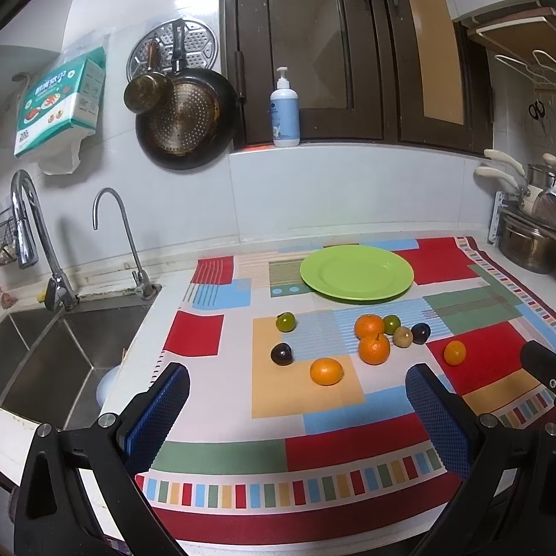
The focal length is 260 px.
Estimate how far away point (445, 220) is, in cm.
60.4
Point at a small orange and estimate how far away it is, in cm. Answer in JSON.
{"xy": [373, 348], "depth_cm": 29.6}
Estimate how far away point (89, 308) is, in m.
0.49
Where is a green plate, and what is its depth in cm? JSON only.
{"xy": [356, 273], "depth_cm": 50.0}
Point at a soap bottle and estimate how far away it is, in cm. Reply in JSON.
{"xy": [285, 99], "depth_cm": 42.9}
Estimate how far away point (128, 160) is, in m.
0.44
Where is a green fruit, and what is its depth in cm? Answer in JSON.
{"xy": [285, 323], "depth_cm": 36.5}
